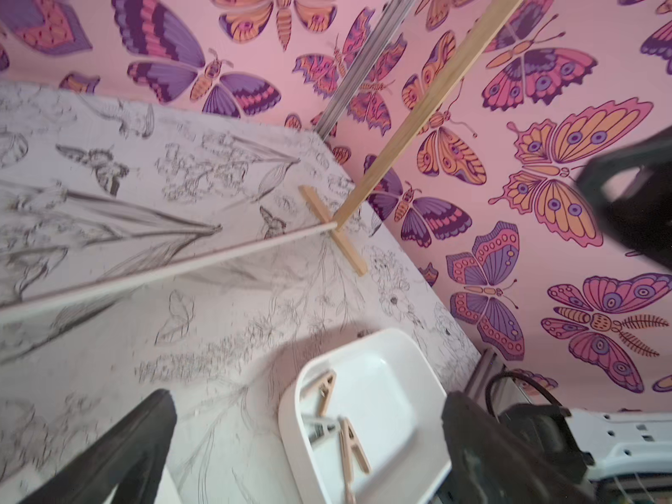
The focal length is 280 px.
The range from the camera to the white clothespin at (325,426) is 0.343 m.
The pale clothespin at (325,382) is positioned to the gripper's right.
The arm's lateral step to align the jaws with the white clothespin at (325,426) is 0.017 m right.
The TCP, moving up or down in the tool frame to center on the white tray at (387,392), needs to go 0.297 m down.
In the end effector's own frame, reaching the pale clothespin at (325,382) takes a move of 0.019 m right, 0.230 m down and 0.195 m forward.
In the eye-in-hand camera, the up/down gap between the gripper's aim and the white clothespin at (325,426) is 0.248 m down.
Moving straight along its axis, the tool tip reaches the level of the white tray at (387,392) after 0.231 m.
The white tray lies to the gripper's right.
